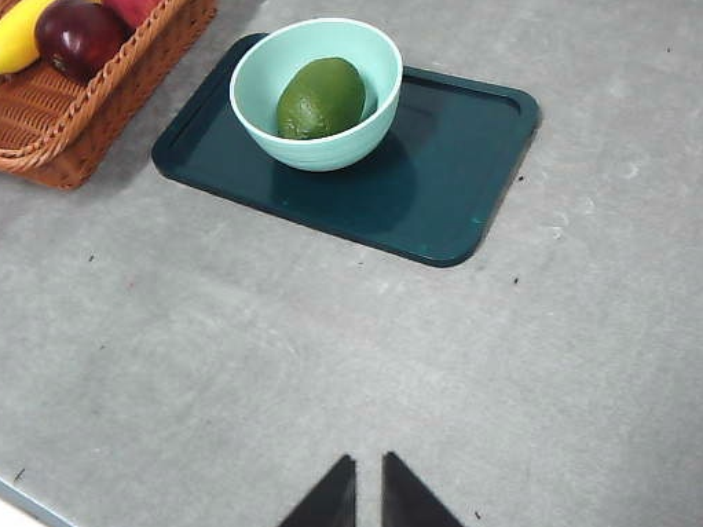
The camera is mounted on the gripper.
Q1. What gripper opening do I need for the dark green avocado? (Unit: inches)
A1. 2.3

Q2. Where along the depth axis is the dark green avocado, counting from the camera? (Unit: inches)
A2. 16.1

